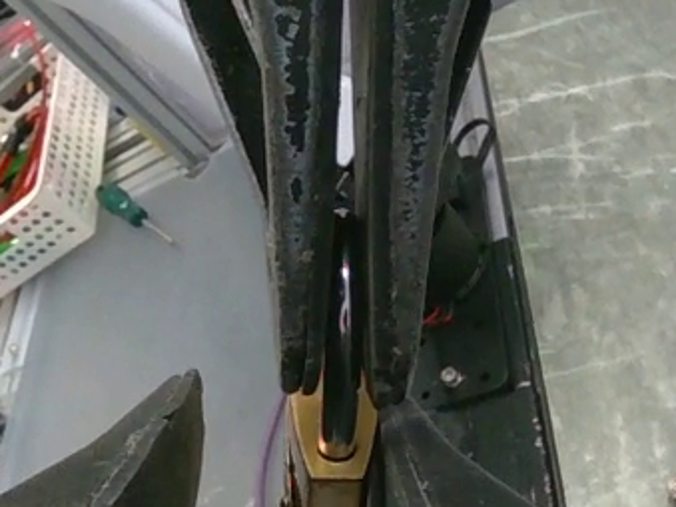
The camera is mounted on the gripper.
Q: If you measured from the camera, would pixel <26, 128> or pixel <371, 294> be closer?
A: Pixel <371, 294>
Q: If you measured from the camera, would pixel <581, 432> or pixel <379, 196> be closer?
A: Pixel <379, 196>
Q: If you measured from the camera, would pixel <659, 464> or pixel <625, 250> be closer?
A: Pixel <659, 464>
Q: Q: distance between pixel <26, 128> and pixel <581, 432>? Report lengths in m.
A: 0.796m
